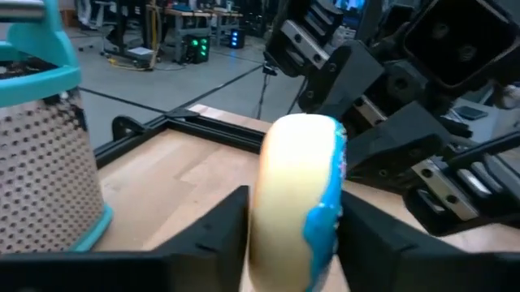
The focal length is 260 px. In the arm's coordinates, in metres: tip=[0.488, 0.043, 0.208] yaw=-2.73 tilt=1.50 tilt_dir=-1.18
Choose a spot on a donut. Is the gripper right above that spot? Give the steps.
Donut: at (296, 195)
Spot straight below the gripper: (286, 194)
Offset right in the image ≈ -0.002 m
Offset up in the image ≈ -0.025 m
Image right, in the arm's axes = (cos(yaw), sin(yaw)) = (cos(-2.73), sin(-2.73)) = (-0.916, -0.400)
Image up, in the arm's axes = (-sin(yaw), cos(yaw)) = (0.400, -0.916)
Move = offset right × image right + offset up × image up = -0.002 × (-0.916, -0.400) + (-0.025) × (0.400, -0.916) = (-0.008, 0.024) m
Goal = tip + move = (0.488, 0.043) + (-0.008, 0.024) = (0.480, 0.067) m
Distance to move = √((-0.008)² + 0.024²) = 0.025 m
Lined up (within 0.02 m)? 0.025 ≥ 0.02, so no
